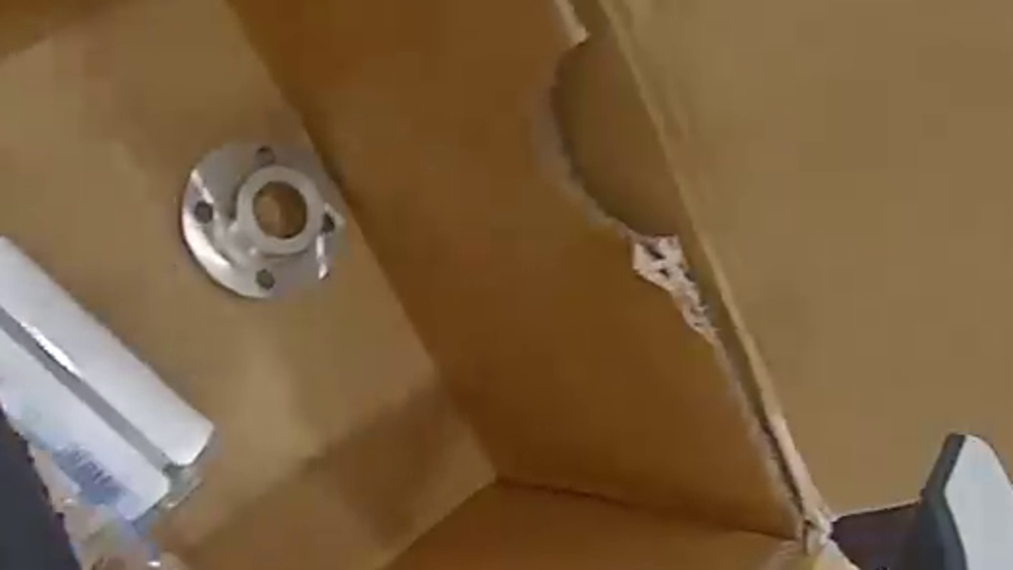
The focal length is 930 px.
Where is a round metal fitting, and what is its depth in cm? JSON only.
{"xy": [261, 215], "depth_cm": 32.5}
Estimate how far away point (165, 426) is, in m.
0.268
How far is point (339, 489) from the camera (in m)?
0.338
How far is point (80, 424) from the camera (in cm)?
25.8
